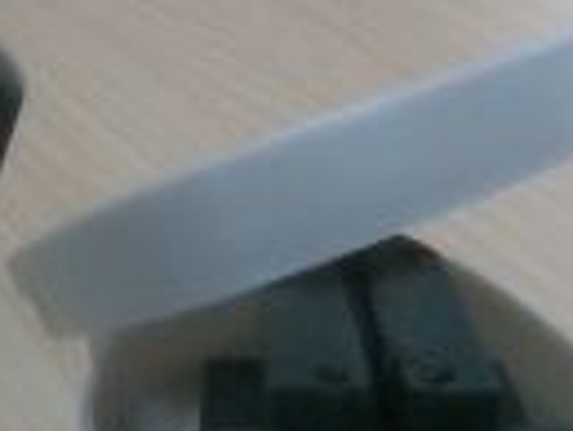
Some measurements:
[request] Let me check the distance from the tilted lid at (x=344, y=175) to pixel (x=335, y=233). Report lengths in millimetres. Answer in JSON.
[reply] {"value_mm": 5}
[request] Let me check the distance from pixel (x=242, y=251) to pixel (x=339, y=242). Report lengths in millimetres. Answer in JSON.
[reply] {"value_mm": 9}
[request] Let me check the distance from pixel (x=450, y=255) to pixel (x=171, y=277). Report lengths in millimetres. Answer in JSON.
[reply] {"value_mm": 243}
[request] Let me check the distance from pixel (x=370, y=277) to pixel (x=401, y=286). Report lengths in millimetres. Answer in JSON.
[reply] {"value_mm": 4}
